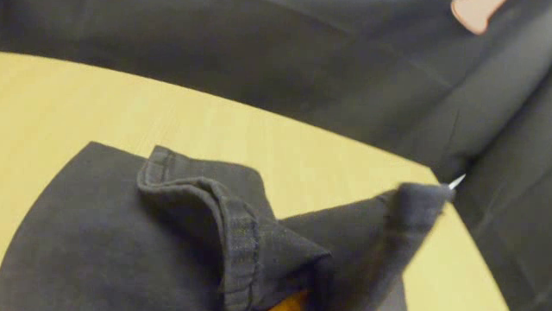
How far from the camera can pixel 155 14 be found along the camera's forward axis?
0.549 m

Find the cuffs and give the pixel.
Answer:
[241, 244]

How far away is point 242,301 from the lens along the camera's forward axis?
0.125 m

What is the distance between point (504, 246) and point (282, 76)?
877mm

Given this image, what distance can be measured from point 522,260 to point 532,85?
0.677m

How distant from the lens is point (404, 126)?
0.737 metres

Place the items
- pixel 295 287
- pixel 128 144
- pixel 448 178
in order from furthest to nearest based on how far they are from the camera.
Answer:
pixel 448 178 → pixel 128 144 → pixel 295 287

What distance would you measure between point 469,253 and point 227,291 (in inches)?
23.87

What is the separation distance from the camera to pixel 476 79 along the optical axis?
0.630 metres

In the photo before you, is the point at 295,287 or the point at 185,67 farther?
the point at 185,67

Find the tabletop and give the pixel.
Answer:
(35,114)

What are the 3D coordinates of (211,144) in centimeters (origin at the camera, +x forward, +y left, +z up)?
(43.4, 10.3, 2.1)

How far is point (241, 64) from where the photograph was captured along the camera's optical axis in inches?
24.99

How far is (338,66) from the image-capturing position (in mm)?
636

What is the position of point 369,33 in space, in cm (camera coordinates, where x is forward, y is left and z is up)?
(58.0, -20.8, 34.0)

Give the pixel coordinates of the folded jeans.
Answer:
[103, 269]

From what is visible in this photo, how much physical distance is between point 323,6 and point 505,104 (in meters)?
0.685

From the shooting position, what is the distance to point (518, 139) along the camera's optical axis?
640mm

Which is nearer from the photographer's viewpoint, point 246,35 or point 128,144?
point 128,144

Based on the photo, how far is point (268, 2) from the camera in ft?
1.780
